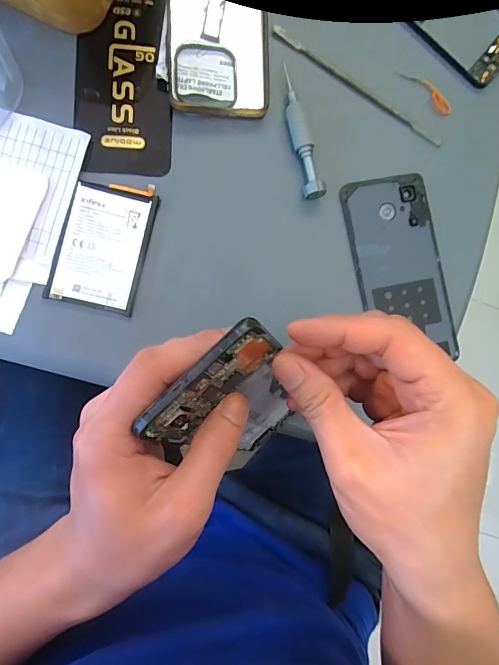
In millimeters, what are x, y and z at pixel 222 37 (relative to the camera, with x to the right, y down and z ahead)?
(-22, -238, 330)

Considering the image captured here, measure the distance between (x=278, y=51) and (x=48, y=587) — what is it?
1.303 ft

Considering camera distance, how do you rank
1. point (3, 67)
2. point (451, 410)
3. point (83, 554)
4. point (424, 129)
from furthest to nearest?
point (424, 129)
point (3, 67)
point (83, 554)
point (451, 410)

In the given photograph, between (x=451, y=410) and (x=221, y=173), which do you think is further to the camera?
(x=221, y=173)

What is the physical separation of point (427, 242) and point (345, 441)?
22.9 cm

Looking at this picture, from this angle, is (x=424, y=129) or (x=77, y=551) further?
(x=424, y=129)

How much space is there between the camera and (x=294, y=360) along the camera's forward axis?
0.195 metres

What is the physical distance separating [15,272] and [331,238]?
24.4cm

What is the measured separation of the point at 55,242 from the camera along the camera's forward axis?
0.999 ft

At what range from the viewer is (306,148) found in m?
0.327

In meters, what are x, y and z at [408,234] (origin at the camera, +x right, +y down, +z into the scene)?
(0.133, -0.081, 0.342)

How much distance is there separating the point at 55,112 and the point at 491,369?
52.52 inches

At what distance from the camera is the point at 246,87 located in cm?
33.3

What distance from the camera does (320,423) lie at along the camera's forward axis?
18.9 centimetres

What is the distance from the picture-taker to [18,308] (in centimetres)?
30.2

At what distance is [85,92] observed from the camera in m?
0.319

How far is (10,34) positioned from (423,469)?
408 mm

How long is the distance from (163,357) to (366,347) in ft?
0.292

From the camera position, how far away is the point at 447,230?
34.6 cm

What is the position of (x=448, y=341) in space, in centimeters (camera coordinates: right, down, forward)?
(16.6, 0.8, 34.1)

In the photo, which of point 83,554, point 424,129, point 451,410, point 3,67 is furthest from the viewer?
point 424,129

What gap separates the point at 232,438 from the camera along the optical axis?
0.655ft
